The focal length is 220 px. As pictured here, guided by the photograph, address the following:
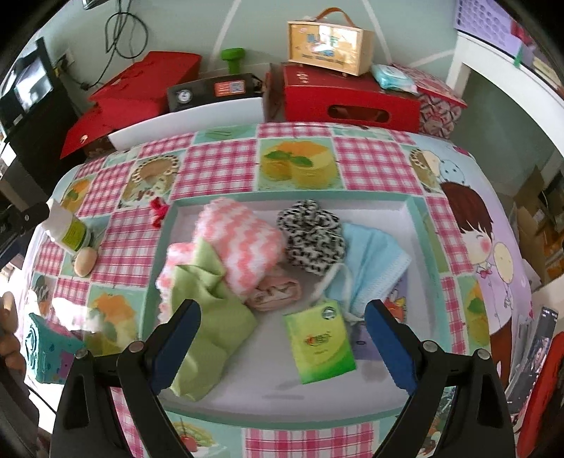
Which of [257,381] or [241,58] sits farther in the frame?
[241,58]

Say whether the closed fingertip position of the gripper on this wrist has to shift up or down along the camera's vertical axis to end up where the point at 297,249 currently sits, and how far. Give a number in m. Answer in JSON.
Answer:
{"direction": "up", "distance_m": 0.031}

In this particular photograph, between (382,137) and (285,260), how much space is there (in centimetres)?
29.9

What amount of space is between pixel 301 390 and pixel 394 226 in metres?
0.207

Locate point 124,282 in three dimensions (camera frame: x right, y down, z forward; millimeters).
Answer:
(-200, 51, 220)

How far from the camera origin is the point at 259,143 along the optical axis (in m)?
0.318

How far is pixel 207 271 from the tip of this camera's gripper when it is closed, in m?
0.060

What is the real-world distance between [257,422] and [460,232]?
33.8 cm

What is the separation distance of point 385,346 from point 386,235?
0.133m

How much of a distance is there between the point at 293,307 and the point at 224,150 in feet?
0.856

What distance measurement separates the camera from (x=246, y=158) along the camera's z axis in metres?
0.304

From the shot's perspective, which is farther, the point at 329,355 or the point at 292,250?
the point at 292,250

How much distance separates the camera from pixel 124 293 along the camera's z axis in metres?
0.213

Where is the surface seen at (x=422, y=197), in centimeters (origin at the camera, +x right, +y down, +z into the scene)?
(20.4, -6.5, 25.9)

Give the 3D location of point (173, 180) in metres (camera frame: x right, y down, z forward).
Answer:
(-0.167, -0.096, 0.297)

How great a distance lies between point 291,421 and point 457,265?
0.259 meters

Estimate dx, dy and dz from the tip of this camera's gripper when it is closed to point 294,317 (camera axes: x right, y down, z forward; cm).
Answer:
(1.0, 2.5, 3.9)

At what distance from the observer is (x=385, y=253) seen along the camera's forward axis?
18.3 centimetres

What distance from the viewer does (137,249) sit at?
24.2 centimetres

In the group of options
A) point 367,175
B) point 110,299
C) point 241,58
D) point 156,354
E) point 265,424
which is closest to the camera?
point 156,354

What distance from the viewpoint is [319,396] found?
0.514 ft

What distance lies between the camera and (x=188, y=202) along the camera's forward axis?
0.240m

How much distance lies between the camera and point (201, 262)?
0.490ft

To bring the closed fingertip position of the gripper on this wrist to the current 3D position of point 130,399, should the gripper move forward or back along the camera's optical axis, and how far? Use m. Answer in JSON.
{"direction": "back", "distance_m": 0.090}

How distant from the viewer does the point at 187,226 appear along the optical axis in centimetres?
24.8

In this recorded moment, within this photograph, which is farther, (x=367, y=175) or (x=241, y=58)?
(x=241, y=58)

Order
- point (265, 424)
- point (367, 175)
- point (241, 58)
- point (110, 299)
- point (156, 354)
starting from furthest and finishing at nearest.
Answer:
point (241, 58), point (367, 175), point (110, 299), point (265, 424), point (156, 354)
